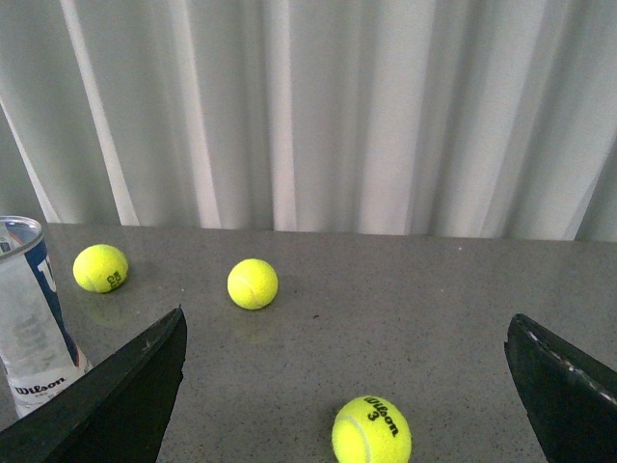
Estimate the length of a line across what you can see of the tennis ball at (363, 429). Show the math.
Physical size ≈ 6.5 cm
Edges: (333, 429), (409, 429)
Apparent size = 409 - 333 = 76 px
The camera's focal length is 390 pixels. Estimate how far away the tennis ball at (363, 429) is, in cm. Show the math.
Depth = focal length · physical size / apparent size = 390 · 6.5 / 76 = 33.4 cm
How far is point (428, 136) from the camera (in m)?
0.65
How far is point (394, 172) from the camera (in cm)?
66.1
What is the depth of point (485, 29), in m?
0.56
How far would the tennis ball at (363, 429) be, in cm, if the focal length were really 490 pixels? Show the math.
Depth = focal length · physical size / apparent size = 490 · 6.5 / 76 = 41.9 cm
